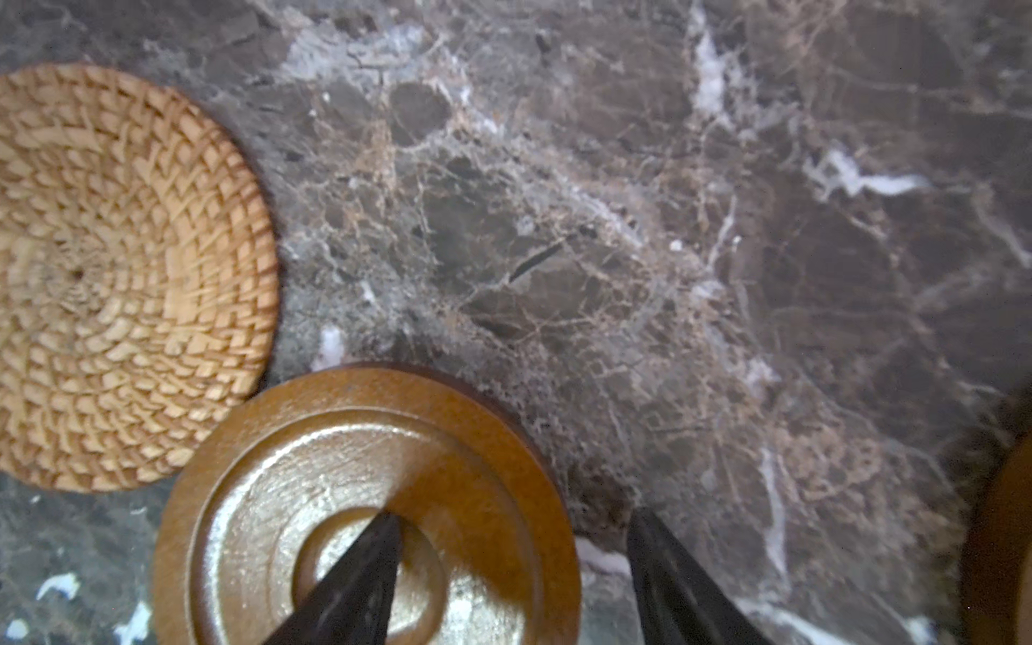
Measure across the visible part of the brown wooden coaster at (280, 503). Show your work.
True size ≈ 9.8 cm
Opposite edges: (167, 504), (563, 504)
Size in the image = 563 - 167 = 396 px
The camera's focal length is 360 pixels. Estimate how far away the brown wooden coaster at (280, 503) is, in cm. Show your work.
Distance from the camera = focal length × true size / size in the image = 360 × 9.8 / 396 = 8.9 cm
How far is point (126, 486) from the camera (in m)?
0.098
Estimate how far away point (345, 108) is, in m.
0.098
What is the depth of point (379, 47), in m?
0.097
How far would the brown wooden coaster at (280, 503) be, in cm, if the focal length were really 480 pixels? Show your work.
Distance from the camera = focal length × true size / size in the image = 480 × 9.8 / 396 = 11.9 cm
